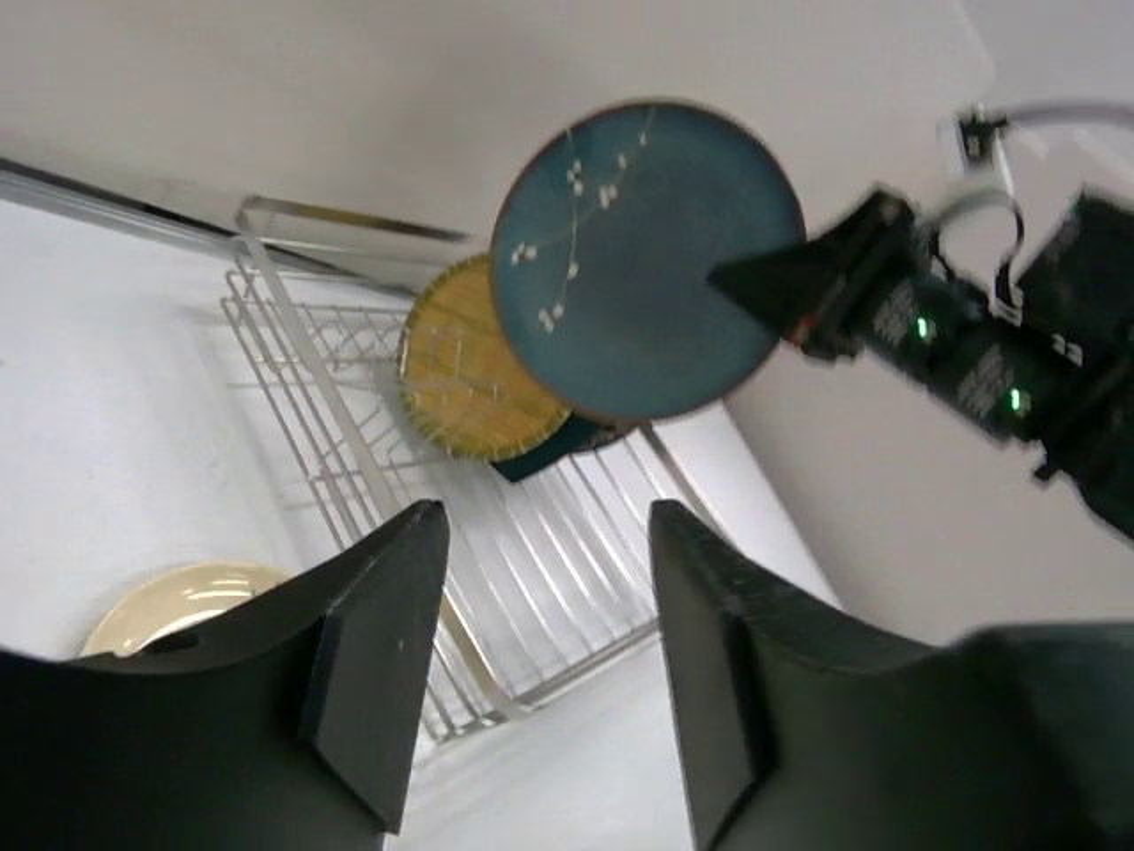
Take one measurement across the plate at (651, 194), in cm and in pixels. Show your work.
Physical size ~ 21.3 cm
Opposite edges: (601, 417), (682, 103)
Size in the image = sqrt((682 - 601)**2 + (417 - 103)**2) = 324 px
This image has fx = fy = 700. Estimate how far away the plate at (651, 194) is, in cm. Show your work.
Distance from the camera = focal length * physical size / size in the image = 700 * 21.3 / 324 = 46.0 cm
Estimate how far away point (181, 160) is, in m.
0.555
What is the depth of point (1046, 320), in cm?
33.8
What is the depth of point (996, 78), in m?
0.832
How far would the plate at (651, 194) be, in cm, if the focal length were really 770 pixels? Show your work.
Distance from the camera = focal length * physical size / size in the image = 770 * 21.3 / 324 = 50.6 cm
